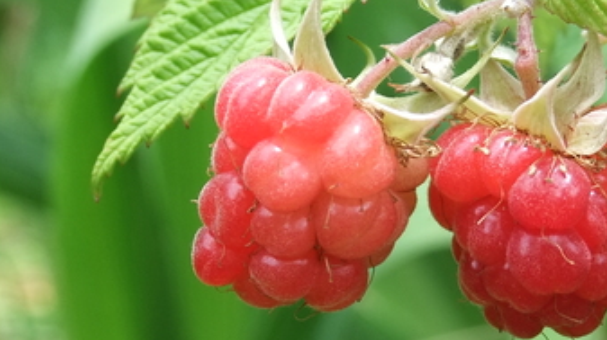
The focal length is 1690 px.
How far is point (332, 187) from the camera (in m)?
0.116
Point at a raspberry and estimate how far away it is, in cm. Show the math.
Location: (299, 191)
Endpoints: (290, 67), (308, 304)
Span in the image = sqrt((308 - 290)**2 + (304 - 67)**2) = 238 px
Real span ~ 1.6 cm
Depth = focal length * real span / span in the image = 1690 * 1.6 / 238 = 11.4 cm
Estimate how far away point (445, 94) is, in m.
0.121
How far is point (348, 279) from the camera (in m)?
0.120
